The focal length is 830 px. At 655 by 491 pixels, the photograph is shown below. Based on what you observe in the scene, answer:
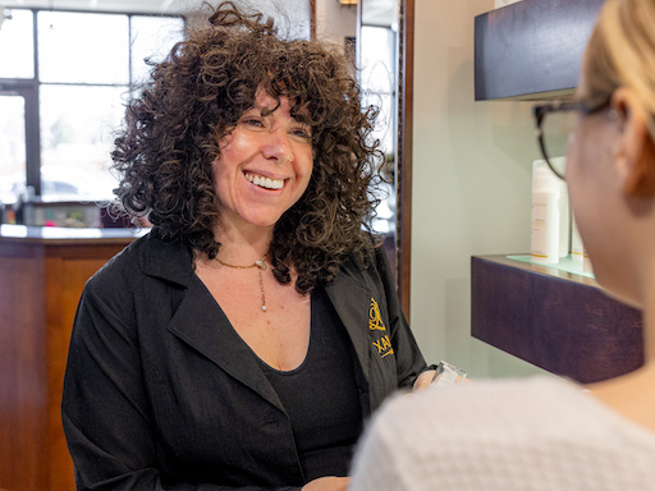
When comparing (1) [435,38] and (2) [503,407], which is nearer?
(2) [503,407]

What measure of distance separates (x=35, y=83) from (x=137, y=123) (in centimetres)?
914

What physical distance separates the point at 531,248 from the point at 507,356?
1.63ft

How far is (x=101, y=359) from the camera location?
1.41 metres

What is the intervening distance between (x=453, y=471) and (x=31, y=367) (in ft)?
11.8

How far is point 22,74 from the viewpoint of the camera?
1008 cm

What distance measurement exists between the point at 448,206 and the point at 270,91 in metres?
1.16

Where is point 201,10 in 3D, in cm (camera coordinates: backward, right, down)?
(-171, -26, -48)

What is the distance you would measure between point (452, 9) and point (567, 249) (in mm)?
911

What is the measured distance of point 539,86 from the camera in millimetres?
1938

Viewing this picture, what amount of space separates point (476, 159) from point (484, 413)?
2.15 m

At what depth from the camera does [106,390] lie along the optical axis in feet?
4.61

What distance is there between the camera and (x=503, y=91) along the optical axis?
2143mm

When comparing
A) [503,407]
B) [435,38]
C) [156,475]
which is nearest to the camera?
[503,407]

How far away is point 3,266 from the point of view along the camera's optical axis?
3815mm

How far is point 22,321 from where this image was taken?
380 cm

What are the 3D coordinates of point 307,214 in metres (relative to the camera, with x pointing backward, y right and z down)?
(-1.67, -0.04, -0.06)

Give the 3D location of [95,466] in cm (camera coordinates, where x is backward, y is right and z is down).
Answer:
(-139, -38, 36)

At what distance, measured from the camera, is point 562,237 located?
81.5 inches

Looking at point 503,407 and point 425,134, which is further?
point 425,134

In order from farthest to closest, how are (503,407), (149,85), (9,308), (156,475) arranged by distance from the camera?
1. (9,308)
2. (149,85)
3. (156,475)
4. (503,407)

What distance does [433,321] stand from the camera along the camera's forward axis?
2.66 meters

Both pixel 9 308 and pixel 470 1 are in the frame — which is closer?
pixel 470 1
